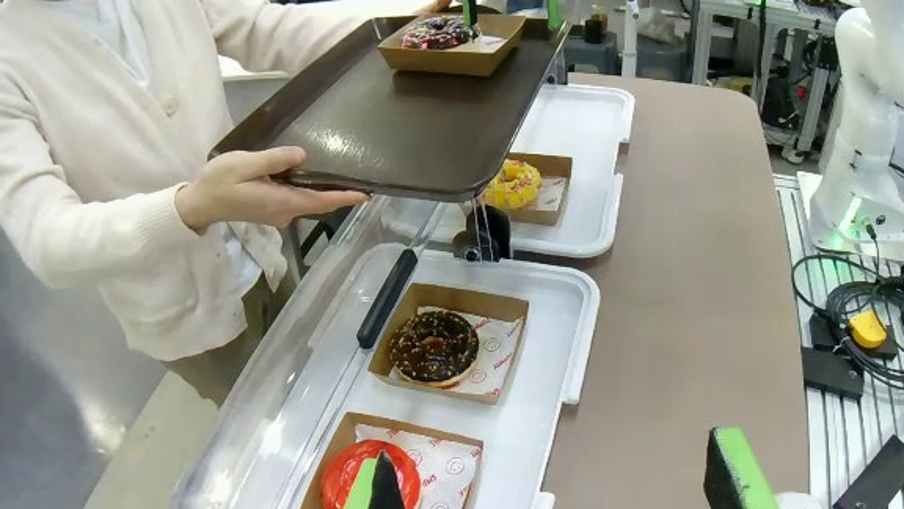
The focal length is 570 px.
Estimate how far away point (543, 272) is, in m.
0.663
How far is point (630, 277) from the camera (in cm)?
68.6
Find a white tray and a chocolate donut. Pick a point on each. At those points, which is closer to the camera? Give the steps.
White tray: pixel (581, 123), depth ≈ 92.5 cm
Chocolate donut: pixel (433, 349), depth ≈ 58.7 cm
Depths: 58.7 < 92.5
Closer to the camera: chocolate donut
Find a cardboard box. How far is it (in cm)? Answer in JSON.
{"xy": [462, 60], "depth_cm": 58.1}
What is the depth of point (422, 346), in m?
0.592
